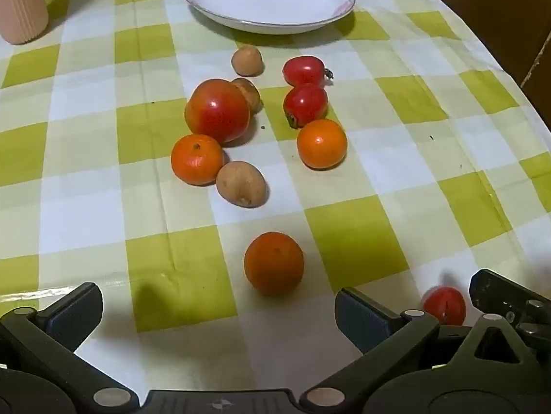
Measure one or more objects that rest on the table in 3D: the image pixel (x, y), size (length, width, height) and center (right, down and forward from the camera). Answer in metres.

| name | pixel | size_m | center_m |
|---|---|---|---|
| orange fruit | [274, 262] | [0.030, 0.028, 0.025] | [-0.002, 0.033, 0.191] |
| small brown potato | [239, 183] | [0.029, 0.020, 0.024] | [-0.020, -0.010, 0.214] |
| orange fruit | [197, 159] | [0.031, 0.026, 0.023] | [-0.048, -0.027, 0.219] |
| large red tomato | [217, 109] | [0.039, 0.030, 0.037] | [-0.037, -0.058, 0.231] |
| orange fruit | [322, 143] | [0.031, 0.025, 0.025] | [0.031, -0.039, 0.240] |

